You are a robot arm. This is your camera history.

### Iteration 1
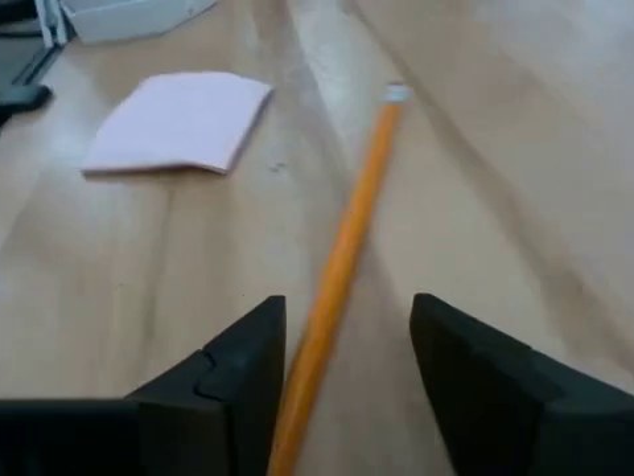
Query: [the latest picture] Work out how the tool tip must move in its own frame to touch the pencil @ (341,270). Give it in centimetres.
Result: 0.1 centimetres left, then 0.4 centimetres up, then 1.7 centimetres forward

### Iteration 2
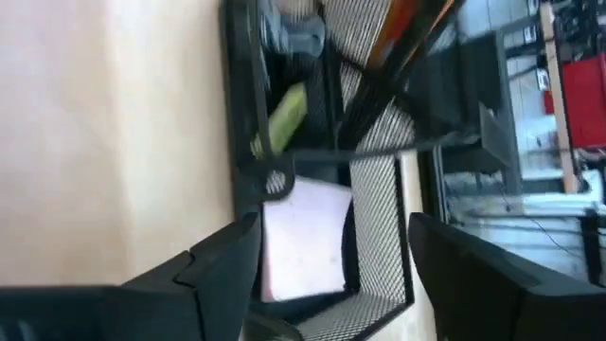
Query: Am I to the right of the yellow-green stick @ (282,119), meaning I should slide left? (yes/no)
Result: yes
